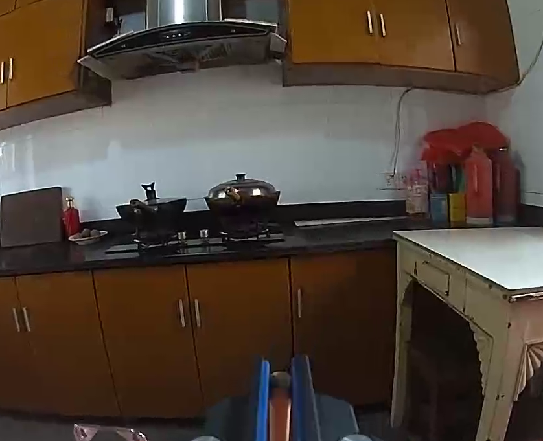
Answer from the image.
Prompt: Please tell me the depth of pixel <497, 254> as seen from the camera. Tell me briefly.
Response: 0.95 meters from the camera.

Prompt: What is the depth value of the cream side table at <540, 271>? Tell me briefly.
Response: Roughly 0.74 meters.

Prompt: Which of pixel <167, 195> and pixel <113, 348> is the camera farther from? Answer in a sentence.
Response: Pixel <167, 195> is further.

